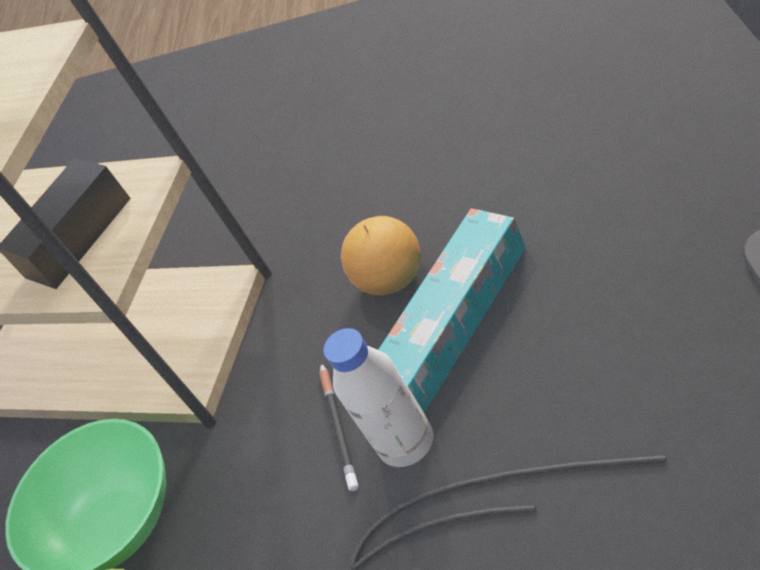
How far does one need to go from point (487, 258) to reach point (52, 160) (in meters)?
0.65

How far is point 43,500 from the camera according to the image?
3.161 feet

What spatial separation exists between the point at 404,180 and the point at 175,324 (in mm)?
265

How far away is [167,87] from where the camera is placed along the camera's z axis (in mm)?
1354

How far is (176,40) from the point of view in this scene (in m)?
3.18

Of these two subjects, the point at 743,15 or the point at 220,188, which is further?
the point at 220,188

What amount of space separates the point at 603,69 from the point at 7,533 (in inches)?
27.55

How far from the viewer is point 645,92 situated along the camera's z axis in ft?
3.45

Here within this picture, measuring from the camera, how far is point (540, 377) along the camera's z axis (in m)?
0.89

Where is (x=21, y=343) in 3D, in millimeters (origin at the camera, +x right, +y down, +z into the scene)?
(-364, 60, 1124)

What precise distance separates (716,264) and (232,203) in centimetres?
51.3

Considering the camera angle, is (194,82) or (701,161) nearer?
(701,161)

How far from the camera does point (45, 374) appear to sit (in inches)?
42.61

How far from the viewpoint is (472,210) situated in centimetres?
97.7

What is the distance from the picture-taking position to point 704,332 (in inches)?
33.96

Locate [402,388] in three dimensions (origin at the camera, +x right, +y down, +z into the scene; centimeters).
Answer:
(1.7, 7.8, 83.9)

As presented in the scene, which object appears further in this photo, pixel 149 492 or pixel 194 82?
pixel 194 82
